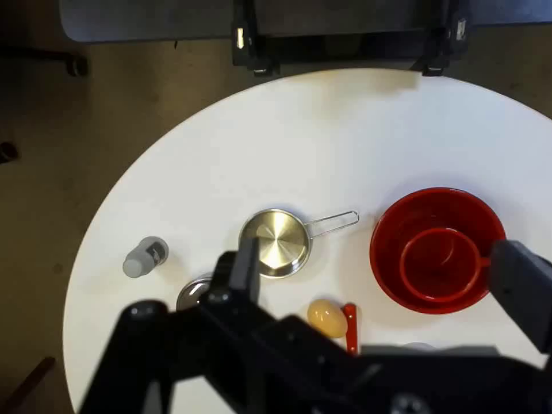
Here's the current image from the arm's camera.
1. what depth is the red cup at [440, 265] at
roughly 557 millimeters
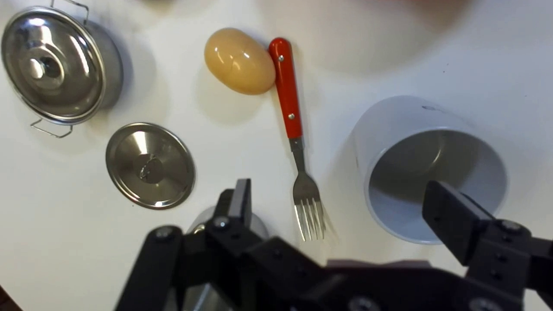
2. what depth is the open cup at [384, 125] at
roughly 217 millimeters
